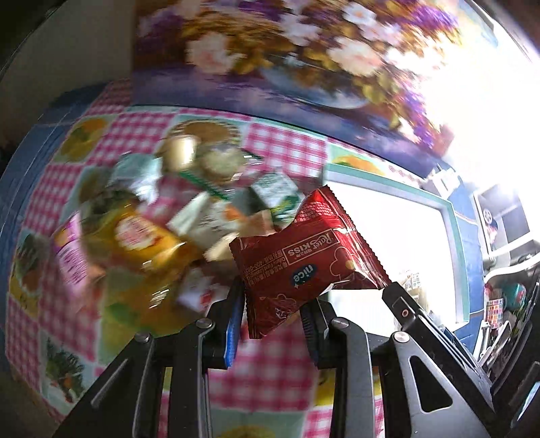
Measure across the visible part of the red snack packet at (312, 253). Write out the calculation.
Real span ≈ 6.4 cm
Endpoints: (244, 282), (360, 233)
Apparent span = √((360 - 244)² + (282 - 233)²) = 126 px
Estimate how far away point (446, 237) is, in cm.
28.7
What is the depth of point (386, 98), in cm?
22.9
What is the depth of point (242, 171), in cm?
25.1
